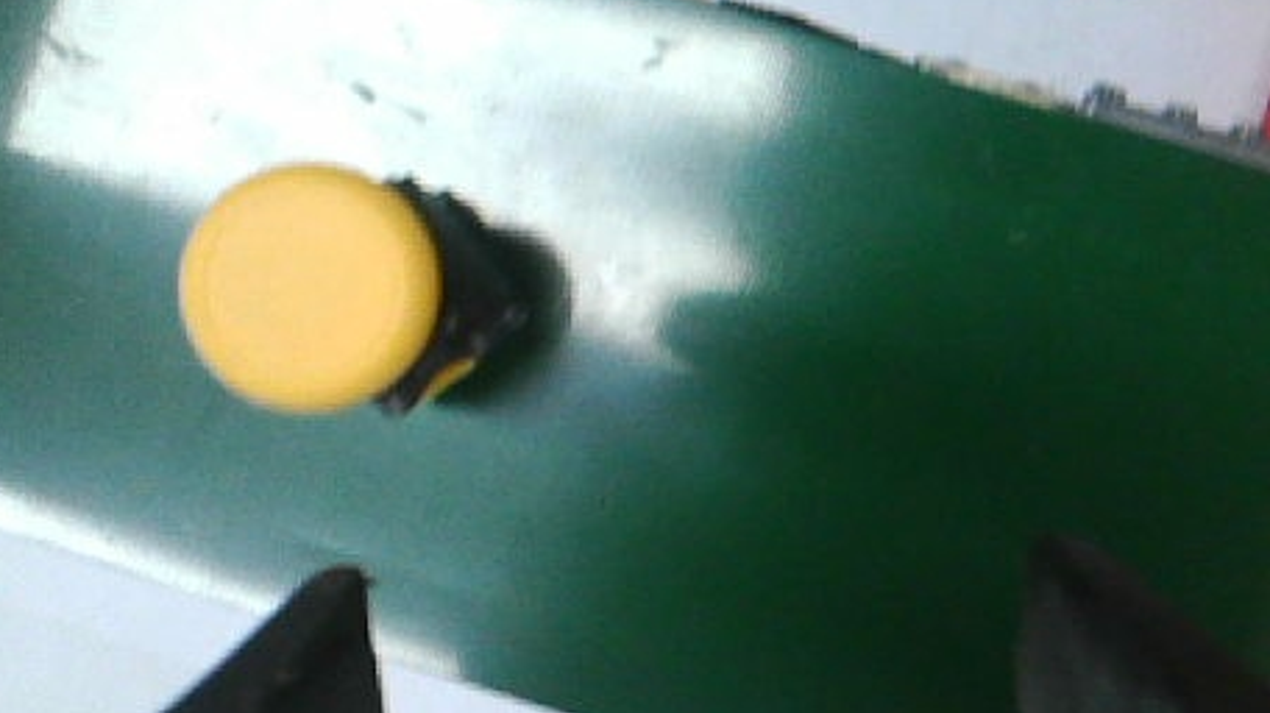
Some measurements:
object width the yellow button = 0.04 meters
